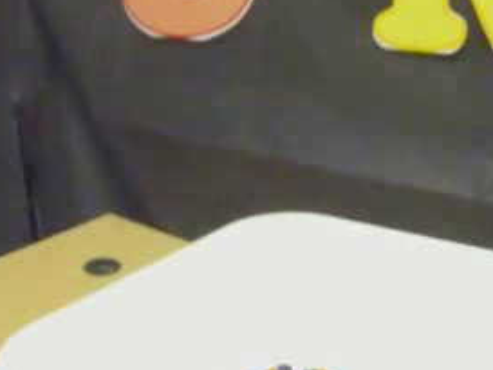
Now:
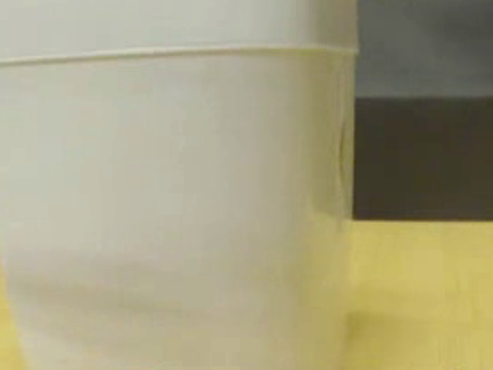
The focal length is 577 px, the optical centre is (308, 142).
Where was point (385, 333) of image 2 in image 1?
out of view
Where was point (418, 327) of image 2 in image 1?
out of view
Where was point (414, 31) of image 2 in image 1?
out of view
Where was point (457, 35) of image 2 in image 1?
out of view
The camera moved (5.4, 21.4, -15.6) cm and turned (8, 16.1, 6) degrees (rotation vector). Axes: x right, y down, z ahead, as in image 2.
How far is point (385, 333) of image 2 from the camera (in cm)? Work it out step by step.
Match in image 1: out of view, so can't triangulate
Estimated depth ≈ 43.8 cm
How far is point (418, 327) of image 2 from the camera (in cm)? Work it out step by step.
Match in image 1: out of view, so can't triangulate
Estimated depth ≈ 44.6 cm
